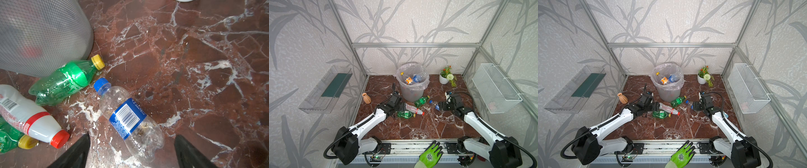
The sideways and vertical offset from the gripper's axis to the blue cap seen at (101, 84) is 0.055 m left and 0.005 m up.
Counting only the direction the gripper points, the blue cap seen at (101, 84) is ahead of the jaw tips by 0.103 m.
